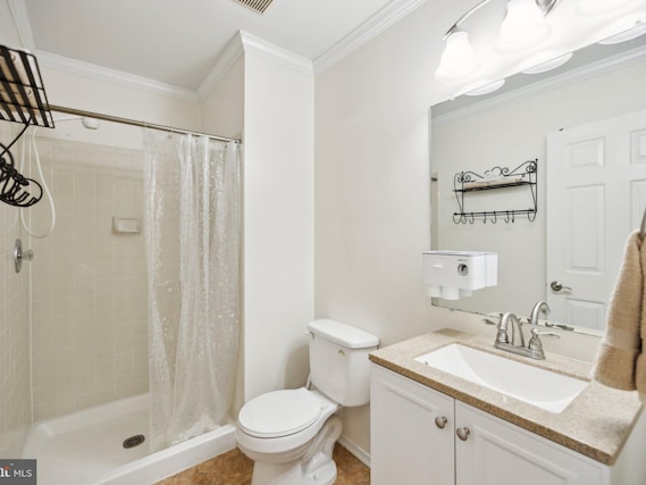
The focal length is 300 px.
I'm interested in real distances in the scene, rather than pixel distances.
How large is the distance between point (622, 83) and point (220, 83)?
2.17 meters

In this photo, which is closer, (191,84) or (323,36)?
(323,36)

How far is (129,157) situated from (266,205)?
4.05 ft

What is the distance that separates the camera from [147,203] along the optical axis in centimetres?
160

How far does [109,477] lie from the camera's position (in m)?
1.45

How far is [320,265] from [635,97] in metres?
1.61

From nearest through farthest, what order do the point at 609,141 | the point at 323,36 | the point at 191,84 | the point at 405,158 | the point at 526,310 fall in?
the point at 609,141, the point at 526,310, the point at 405,158, the point at 323,36, the point at 191,84

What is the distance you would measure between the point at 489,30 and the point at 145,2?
166cm

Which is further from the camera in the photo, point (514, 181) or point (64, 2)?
point (64, 2)

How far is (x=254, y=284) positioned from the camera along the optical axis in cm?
186

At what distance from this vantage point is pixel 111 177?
2.21 metres

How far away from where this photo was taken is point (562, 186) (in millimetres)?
1064

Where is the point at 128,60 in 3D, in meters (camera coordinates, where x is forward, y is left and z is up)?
(2.07, 1.33, 1.25)

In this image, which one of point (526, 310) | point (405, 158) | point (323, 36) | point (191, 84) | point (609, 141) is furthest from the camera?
point (191, 84)

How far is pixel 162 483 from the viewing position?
155cm

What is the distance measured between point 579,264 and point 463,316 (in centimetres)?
46

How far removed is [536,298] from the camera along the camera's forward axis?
1131mm

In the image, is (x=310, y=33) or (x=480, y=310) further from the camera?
(x=310, y=33)

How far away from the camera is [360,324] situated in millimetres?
1772

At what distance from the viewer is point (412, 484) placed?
1029mm

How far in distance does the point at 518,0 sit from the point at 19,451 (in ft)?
10.1

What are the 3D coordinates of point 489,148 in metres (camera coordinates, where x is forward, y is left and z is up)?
(1.25, -0.69, 0.39)

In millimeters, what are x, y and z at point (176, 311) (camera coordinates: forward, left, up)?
(1710, 831, -393)
